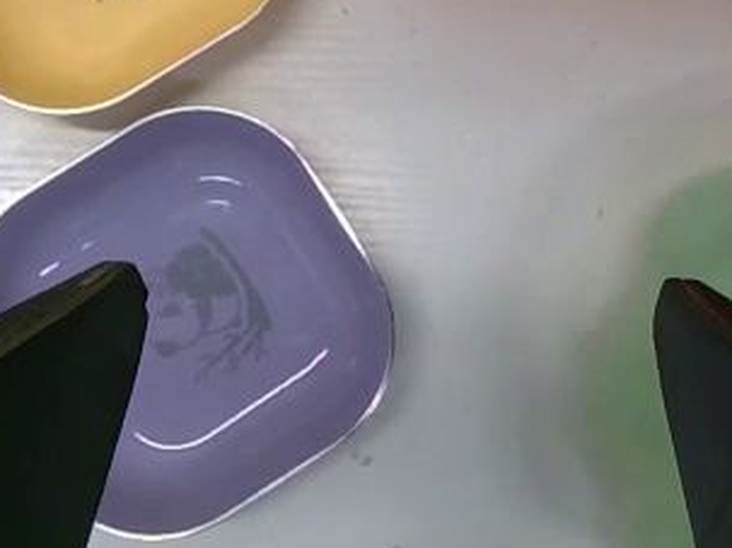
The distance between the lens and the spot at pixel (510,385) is 40 centimetres.
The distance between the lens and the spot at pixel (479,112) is 40 centimetres.
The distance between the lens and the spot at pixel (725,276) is 40 centimetres.
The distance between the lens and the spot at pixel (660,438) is 40 centimetres.
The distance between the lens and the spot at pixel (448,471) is 40 centimetres.
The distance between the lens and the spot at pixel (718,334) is 12 centimetres.
